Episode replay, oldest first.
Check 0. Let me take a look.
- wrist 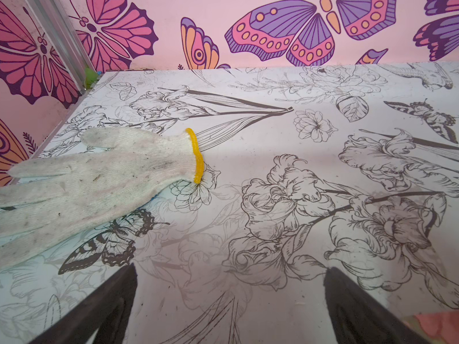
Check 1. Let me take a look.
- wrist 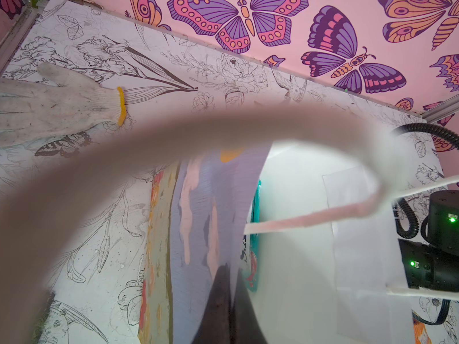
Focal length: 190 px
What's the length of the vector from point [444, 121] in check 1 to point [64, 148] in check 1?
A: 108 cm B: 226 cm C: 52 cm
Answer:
A
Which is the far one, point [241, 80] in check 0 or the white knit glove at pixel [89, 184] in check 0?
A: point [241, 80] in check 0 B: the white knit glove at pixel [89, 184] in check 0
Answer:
A
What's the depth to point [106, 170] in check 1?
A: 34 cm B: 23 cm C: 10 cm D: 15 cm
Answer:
A
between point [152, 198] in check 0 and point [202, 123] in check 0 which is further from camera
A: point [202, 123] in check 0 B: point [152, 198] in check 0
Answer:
A
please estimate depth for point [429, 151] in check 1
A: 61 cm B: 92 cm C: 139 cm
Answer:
A
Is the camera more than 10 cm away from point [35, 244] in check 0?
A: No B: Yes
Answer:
B
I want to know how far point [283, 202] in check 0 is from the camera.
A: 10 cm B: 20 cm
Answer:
B
